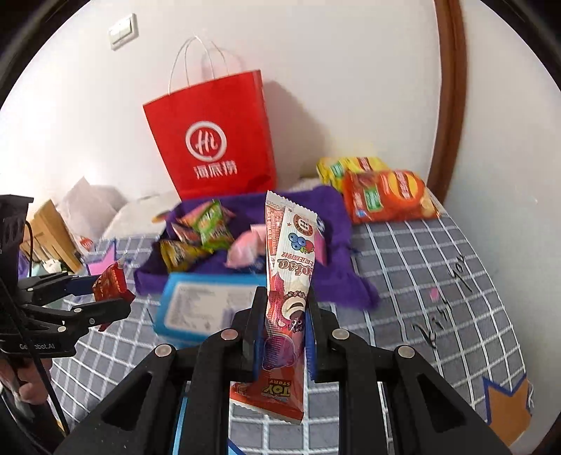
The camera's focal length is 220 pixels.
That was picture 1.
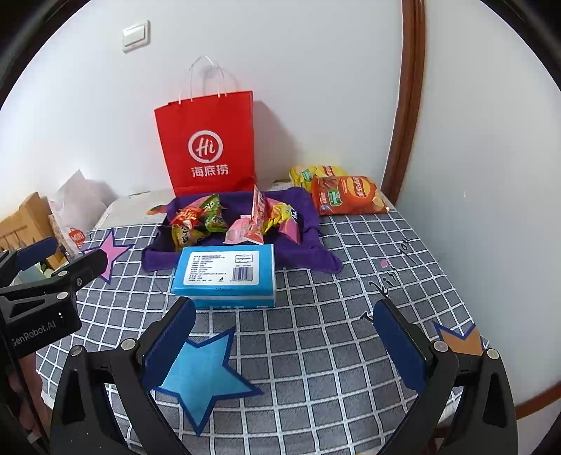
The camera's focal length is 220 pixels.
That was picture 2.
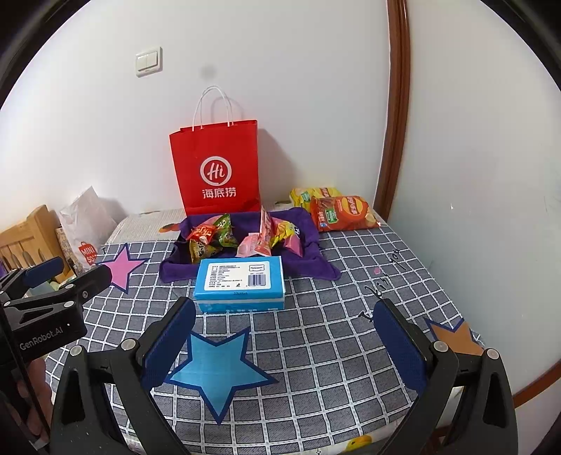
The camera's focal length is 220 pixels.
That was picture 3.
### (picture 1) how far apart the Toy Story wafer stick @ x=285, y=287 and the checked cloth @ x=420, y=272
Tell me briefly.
Around 27.9 cm, point to point.

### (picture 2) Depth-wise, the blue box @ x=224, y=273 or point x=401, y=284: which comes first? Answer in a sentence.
The blue box @ x=224, y=273 is closest.

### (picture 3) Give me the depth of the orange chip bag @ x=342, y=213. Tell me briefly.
56.6 cm, roughly.

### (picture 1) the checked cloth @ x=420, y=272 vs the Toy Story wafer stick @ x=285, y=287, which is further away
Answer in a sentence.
My answer is the checked cloth.

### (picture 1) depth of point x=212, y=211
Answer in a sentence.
Its depth is about 33.6 cm.

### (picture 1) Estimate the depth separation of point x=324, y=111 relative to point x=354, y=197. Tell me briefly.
Around 7.0 cm deeper.

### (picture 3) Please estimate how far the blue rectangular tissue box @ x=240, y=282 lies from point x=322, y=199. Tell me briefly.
About 33.9 cm apart.

